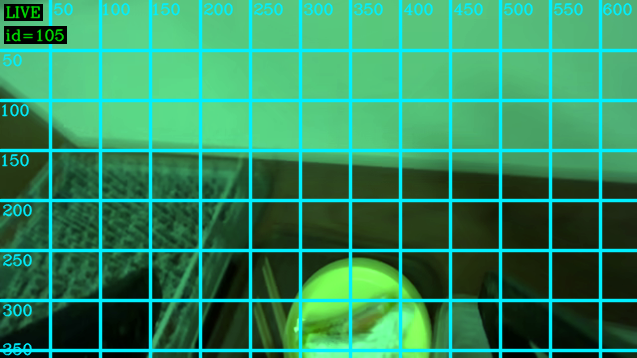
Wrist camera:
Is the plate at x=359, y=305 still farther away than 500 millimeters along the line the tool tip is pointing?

no

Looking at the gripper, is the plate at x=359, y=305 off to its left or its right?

I'm going with right.

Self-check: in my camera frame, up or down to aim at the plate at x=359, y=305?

Direction: down.

